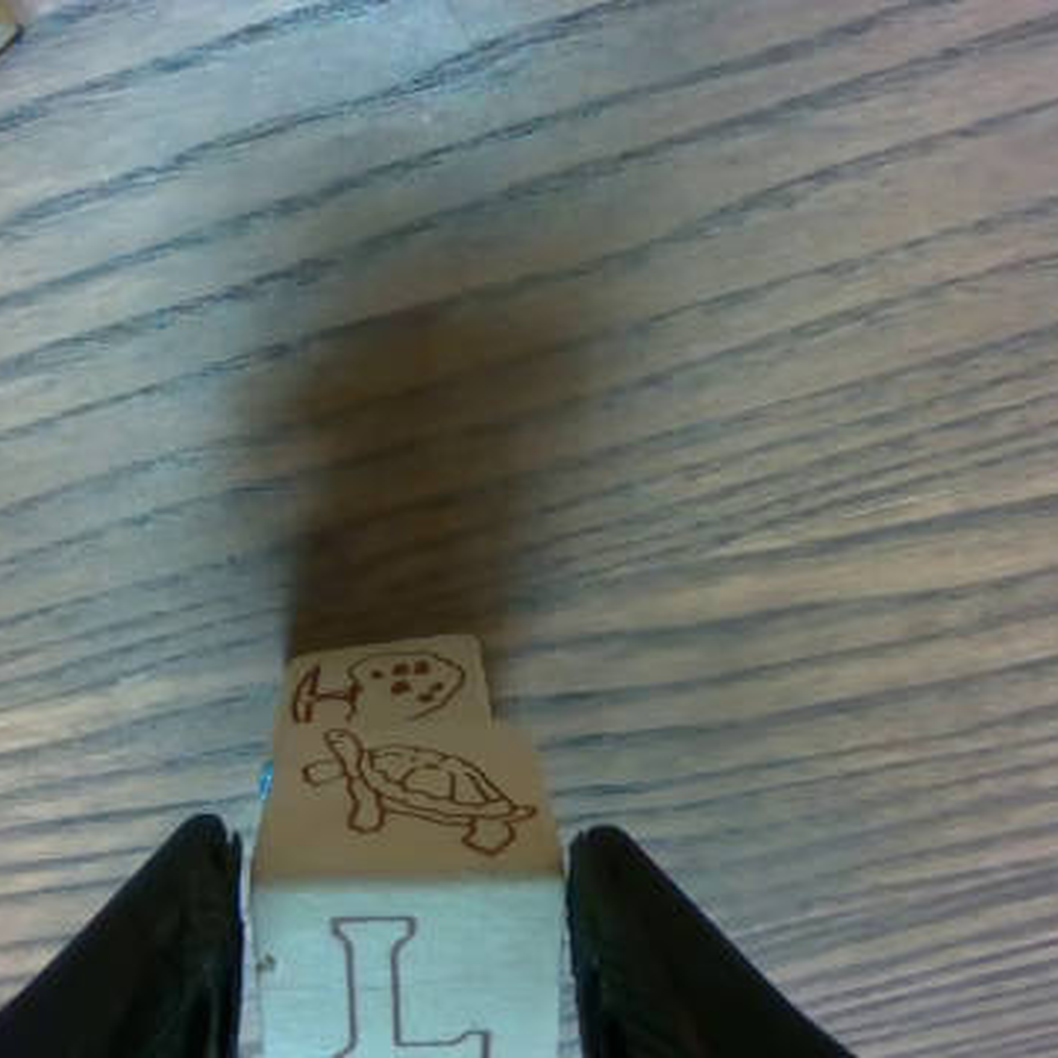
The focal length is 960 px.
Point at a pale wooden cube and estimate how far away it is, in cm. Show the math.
Position in the image: (409, 850)
Edges: (251, 889), (562, 889)
Apparent size = 562 - 251 = 311 px
Real size: about 2.8 cm
Distance from the camera = focal length * real size / apparent size = 960 * 2.8 / 311 = 8.6 cm
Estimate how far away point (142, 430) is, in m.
0.137
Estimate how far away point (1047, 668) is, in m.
0.153
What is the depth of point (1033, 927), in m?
0.168
